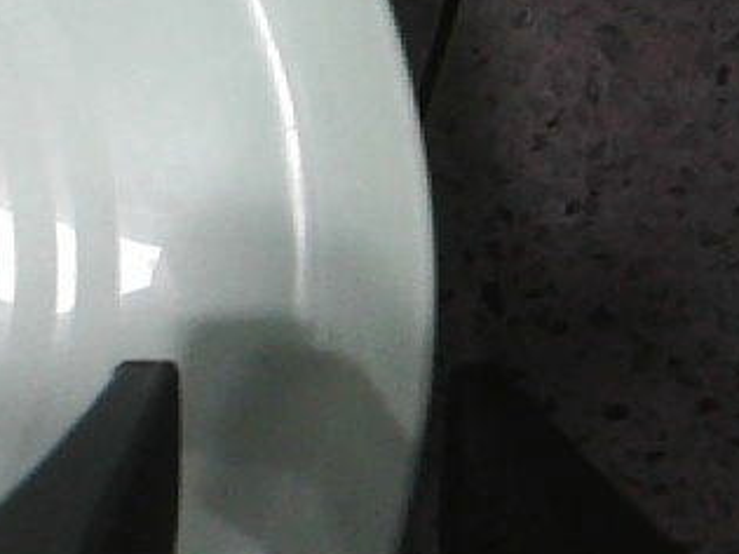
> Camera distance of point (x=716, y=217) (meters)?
Around 0.130 m
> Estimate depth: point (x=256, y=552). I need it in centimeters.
Around 13.2 cm
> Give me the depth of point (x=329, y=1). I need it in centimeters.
Around 11.9 cm
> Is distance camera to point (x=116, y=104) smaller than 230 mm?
Yes
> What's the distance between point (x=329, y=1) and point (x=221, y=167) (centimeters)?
Around 2.2 cm
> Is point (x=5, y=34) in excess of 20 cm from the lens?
No
